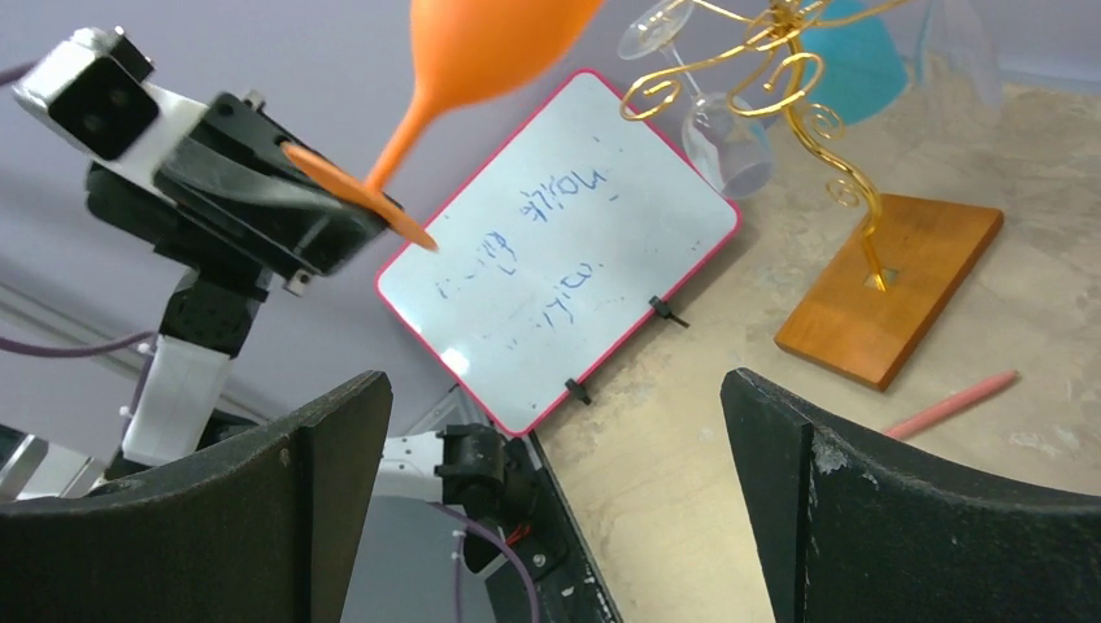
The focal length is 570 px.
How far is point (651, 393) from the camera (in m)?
0.69
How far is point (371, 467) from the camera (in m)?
0.14
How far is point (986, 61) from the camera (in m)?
0.66
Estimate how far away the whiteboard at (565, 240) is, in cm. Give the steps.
Real size ≈ 41.0 cm
Opposite edges: (443, 363), (665, 141)
Apparent size = sqrt((665 - 443)^2 + (363 - 141)^2) = 314 px
Depth = focal length * real size / apparent size = 570 * 41.0 / 314 = 74.4 cm
